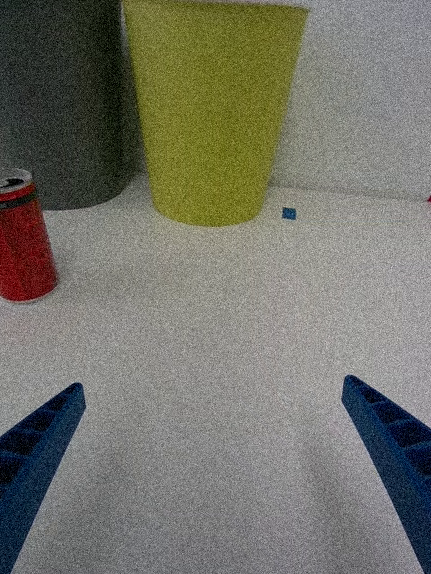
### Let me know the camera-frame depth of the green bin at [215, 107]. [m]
0.357 m.

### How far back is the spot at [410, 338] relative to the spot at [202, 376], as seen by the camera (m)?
0.044 m.

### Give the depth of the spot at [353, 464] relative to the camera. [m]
0.206 m.

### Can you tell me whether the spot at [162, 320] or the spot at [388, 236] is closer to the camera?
The spot at [162, 320].

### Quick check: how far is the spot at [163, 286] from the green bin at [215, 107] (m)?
0.191 m.

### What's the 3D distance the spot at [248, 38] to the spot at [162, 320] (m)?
0.268 m.

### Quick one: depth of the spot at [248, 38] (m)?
0.319 m.

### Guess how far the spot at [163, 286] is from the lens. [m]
0.339 m.

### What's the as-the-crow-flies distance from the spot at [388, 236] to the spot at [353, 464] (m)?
0.339 m.

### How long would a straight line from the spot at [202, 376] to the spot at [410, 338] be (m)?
0.182 m.

